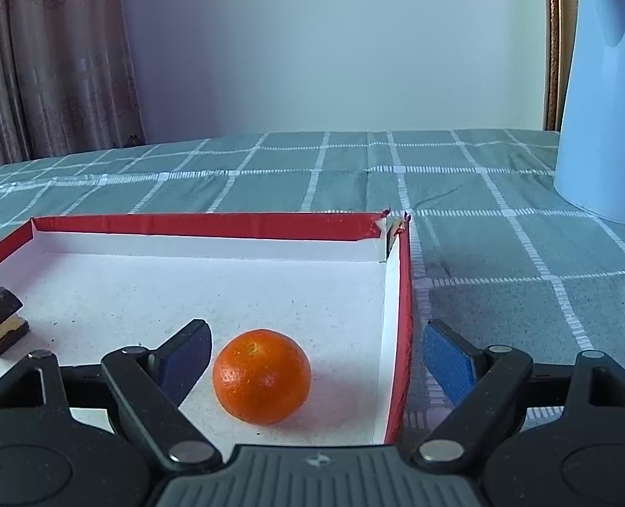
3D dist pixel [592, 104] to pixel [130, 82]:
132.9 centimeters
3D dist pixel [330, 152] to pixel [318, 350]:
34.3 centimeters
3D dist pixel [583, 240] to pixel [130, 114]:
135.6 centimeters
distant one of pixel [318, 350], pixel [130, 114]:
pixel [130, 114]
